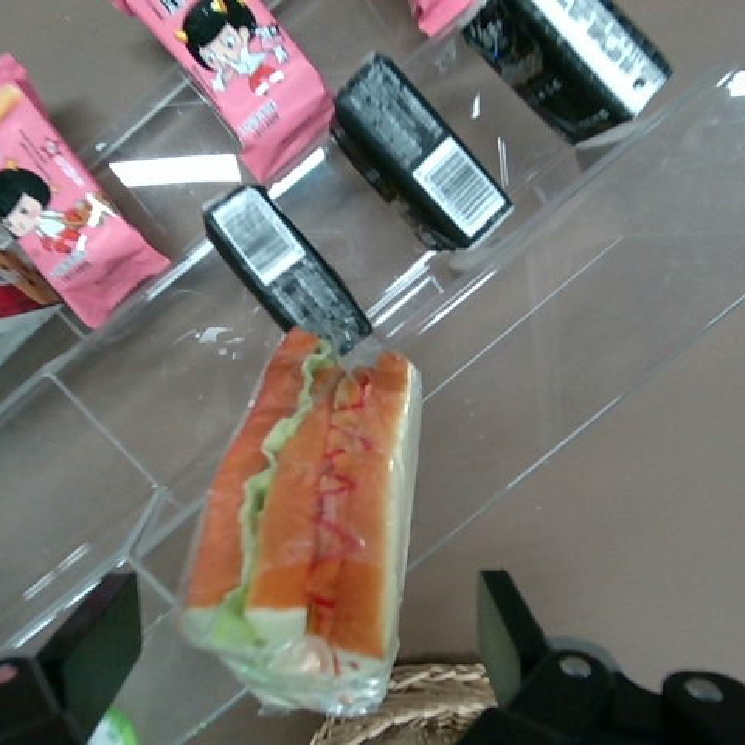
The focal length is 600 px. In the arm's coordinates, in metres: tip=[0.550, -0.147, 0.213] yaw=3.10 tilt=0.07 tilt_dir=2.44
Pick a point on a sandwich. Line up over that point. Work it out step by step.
Sandwich: at (312, 512)
Spot straight below the gripper: (313, 578)
Offset right in the image: about 0.001 m
Offset up in the image: about 0.021 m
Image right, in the arm's axes = (cos(yaw), sin(yaw)) = (cos(3.10), sin(3.10)) = (-0.999, 0.042)
Image up, in the arm's axes = (-sin(yaw), cos(yaw)) = (-0.042, -0.999)
Move = offset right * image right + offset up * image up = 0.001 * (-0.999, 0.042) + 0.021 * (-0.042, -0.999) = (-0.002, -0.021) m
Target = tip + move = (0.550, -0.147) + (-0.002, -0.021) = (0.548, -0.168) m
Distance to move = sqrt((-0.002)^2 + (-0.021)^2) = 0.021 m
Already lined up (within 0.02 m)? 0.021 >= 0.02, so no
